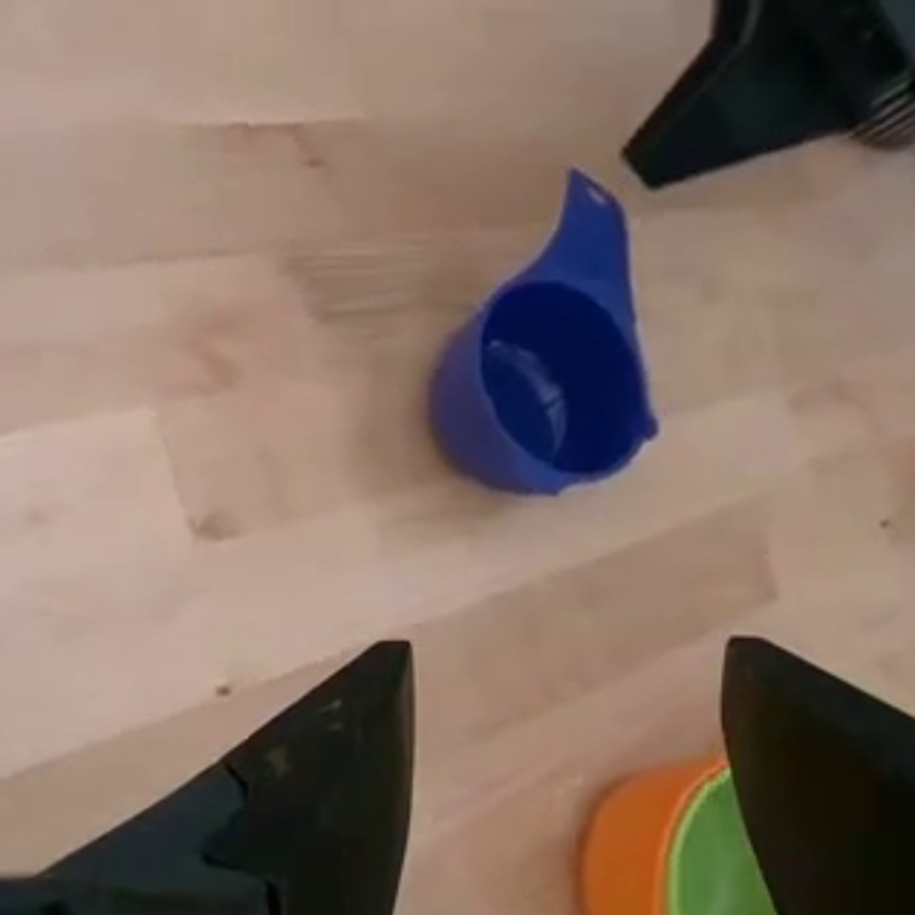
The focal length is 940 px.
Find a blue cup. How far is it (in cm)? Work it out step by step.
Position in the image: (541, 399)
Endpoints: (488, 297), (654, 418)
Size in the image = sqrt((654 - 488)^2 + (418 - 297)^2) = 205 px
Real size ≈ 7.6 cm
Depth = focal length * real size / size in the image = 940 * 7.6 / 205 = 34.8 cm
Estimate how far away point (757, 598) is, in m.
0.424
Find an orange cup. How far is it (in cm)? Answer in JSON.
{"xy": [642, 806], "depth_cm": 33.2}
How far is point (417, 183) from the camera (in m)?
0.368
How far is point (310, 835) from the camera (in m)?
0.063
